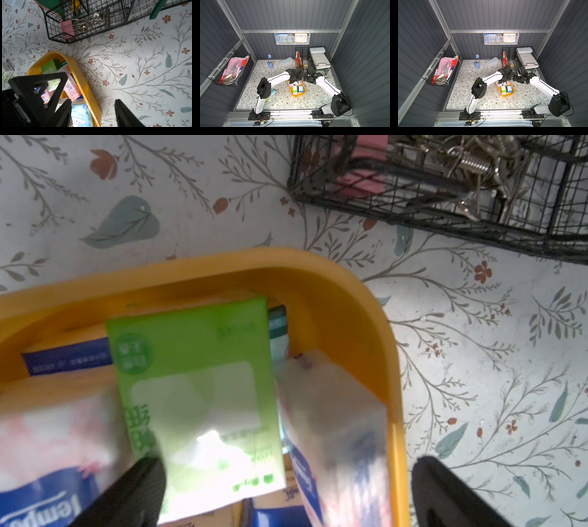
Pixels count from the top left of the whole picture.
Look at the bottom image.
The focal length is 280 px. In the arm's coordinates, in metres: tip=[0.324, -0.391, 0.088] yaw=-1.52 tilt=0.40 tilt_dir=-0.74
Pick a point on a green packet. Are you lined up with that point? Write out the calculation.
Green packet: pixel (194, 391)
Going straight down, the gripper lands at: (278, 459)
Offset right in the image ≈ -0.027 m
Offset up in the image ≈ 0.026 m
Image right, in the arm's axes = (cos(yaw), sin(yaw)) = (cos(-1.52), sin(-1.52)) = (0.051, -0.999)
Image up, in the arm's axes = (-sin(yaw), cos(yaw)) = (0.999, 0.051)
Move = offset right × image right + offset up × image up = -0.027 × (0.051, -0.999) + 0.026 × (0.999, 0.051) = (0.025, 0.028) m
New position = tip + move = (0.324, -0.391) + (0.025, 0.028) = (0.349, -0.363) m
Length of the move = √(0.025² + 0.028²) = 0.038 m
Lined up (within 0.02 m)? 0.038 ≥ 0.02, so no
